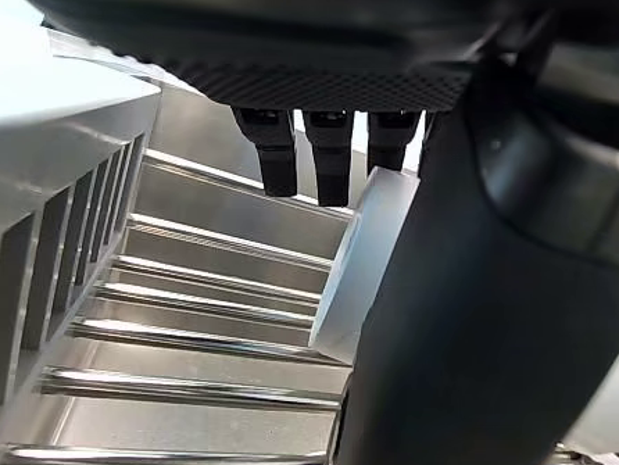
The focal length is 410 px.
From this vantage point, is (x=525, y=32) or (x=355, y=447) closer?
(x=525, y=32)

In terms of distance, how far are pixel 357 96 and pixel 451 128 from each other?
0.074 feet

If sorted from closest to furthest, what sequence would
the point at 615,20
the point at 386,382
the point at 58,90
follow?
1. the point at 615,20
2. the point at 386,382
3. the point at 58,90

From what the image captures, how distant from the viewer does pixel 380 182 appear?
0.391ft

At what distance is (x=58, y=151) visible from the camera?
0.09 meters

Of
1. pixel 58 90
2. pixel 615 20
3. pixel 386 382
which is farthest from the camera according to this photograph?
pixel 58 90

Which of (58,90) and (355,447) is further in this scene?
(58,90)

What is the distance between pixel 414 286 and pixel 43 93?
84mm

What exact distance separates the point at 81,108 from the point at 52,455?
0.266 ft

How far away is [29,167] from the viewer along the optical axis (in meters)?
0.08

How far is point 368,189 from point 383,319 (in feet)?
0.20

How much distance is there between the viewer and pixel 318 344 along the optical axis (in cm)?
12.0

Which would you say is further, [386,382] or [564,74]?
[386,382]

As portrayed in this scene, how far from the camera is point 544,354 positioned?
0.05 metres

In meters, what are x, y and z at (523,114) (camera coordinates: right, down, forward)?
(0.025, -0.014, 0.046)

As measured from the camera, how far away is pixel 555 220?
4.5 centimetres

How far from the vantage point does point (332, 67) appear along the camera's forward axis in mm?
62

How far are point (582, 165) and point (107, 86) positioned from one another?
138mm

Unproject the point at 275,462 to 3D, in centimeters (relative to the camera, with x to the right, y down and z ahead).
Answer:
(-0.9, 6.5, 11.9)

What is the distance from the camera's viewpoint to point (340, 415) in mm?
85

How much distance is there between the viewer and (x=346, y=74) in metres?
0.07

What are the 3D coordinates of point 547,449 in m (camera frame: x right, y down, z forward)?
(0.036, 0.033, 0.059)

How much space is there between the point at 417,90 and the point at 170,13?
3.8 centimetres
